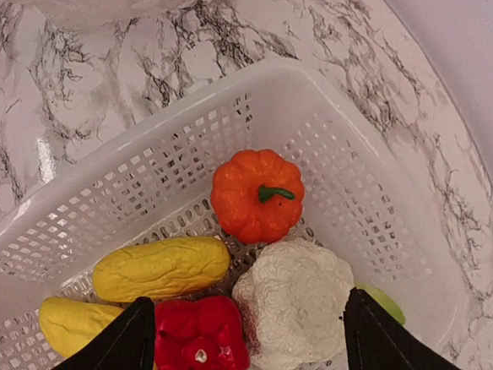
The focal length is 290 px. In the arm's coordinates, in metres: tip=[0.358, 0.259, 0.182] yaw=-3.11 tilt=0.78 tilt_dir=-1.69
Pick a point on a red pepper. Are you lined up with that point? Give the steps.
Red pepper: at (199, 332)
Where the gripper would land if it went straight down: (221, 278)
Error right in the image: about -0.019 m
Error up in the image: about -0.030 m
Image right, in the arm's axes = (cos(yaw), sin(yaw)) = (cos(-3.11), sin(-3.11)) = (-1.000, -0.032)
Image up, in the arm's axes = (-sin(yaw), cos(yaw)) = (0.032, -1.000)
Move = error right * image right + error up * image up = -0.019 * (-1.000, -0.032) + (-0.030) * (0.032, -1.000) = (0.018, 0.031) m
Goal = tip + move = (0.358, 0.259) + (0.018, 0.031) = (0.376, 0.290) m
Length of the move = sqrt(0.018^2 + 0.031^2) = 0.036 m
Lined up (within 0.02 m)? 0.036 >= 0.02, so no
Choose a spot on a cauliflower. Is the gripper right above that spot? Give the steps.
Cauliflower: at (291, 296)
Where the gripper would land if it went straight down: (221, 278)
Error right in the image: about 0.046 m
Error up in the image: about -0.009 m
Image right, in the arm's axes = (cos(yaw), sin(yaw)) = (cos(-3.11), sin(-3.11)) = (-1.000, -0.032)
Image up, in the arm's axes = (-sin(yaw), cos(yaw)) = (0.032, -1.000)
Move = error right * image right + error up * image up = 0.046 * (-1.000, -0.032) + (-0.009) * (0.032, -1.000) = (-0.046, 0.008) m
Goal = tip + move = (0.358, 0.259) + (-0.046, 0.008) = (0.312, 0.267) m
Length of the move = sqrt((-0.046)^2 + 0.008^2) = 0.047 m
Lined up (within 0.02 m)? 0.047 >= 0.02, so no
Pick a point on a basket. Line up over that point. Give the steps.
Basket: at (139, 190)
Where the gripper would land if it went straight down: (221, 278)
Error right in the image: about -0.066 m
Error up in the image: about 0.068 m
Image right, in the arm's axes = (cos(yaw), sin(yaw)) = (cos(-3.11), sin(-3.11)) = (-1.000, -0.032)
Image up, in the arm's axes = (-sin(yaw), cos(yaw)) = (0.032, -1.000)
Move = error right * image right + error up * image up = -0.066 * (-1.000, -0.032) + 0.068 * (0.032, -1.000) = (0.068, -0.066) m
Goal = tip + move = (0.358, 0.259) + (0.068, -0.066) = (0.426, 0.193) m
Length of the move = sqrt(0.068^2 + (-0.066)^2) = 0.095 m
Lined up before moving (within 0.02 m)? 0.095 >= 0.02, so no
